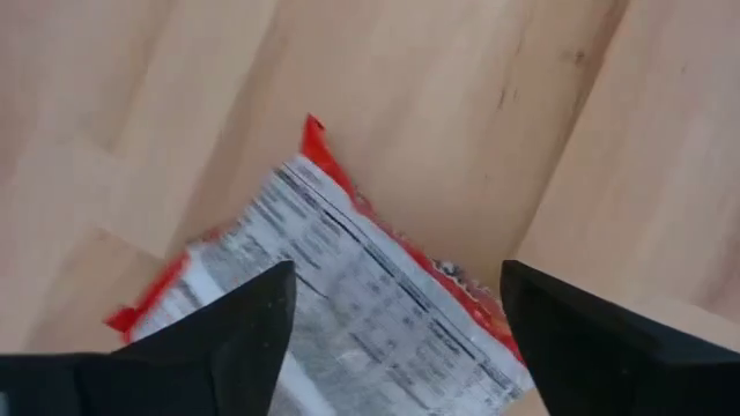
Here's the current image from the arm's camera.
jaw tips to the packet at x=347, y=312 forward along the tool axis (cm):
4
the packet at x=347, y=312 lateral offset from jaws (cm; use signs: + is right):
-2
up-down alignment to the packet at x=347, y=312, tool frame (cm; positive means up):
-4
